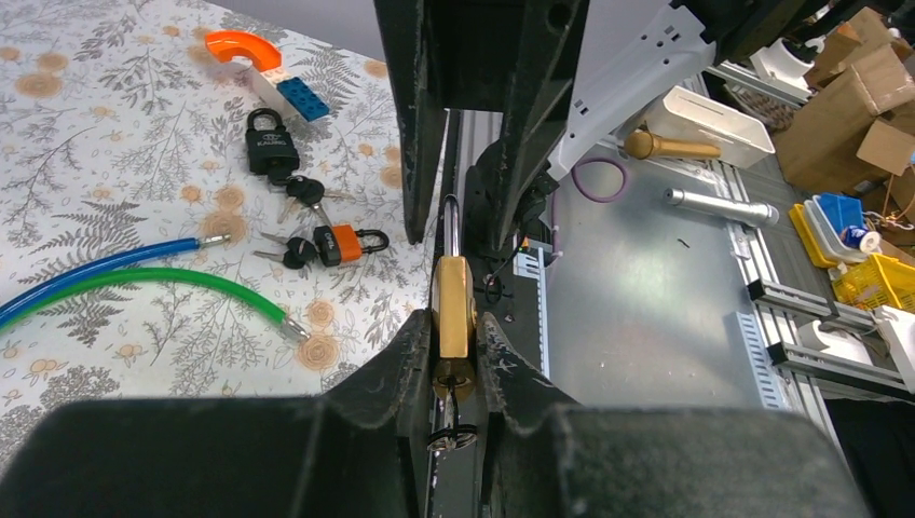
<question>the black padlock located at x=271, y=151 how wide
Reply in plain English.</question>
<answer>About 2.2 inches across.</answer>
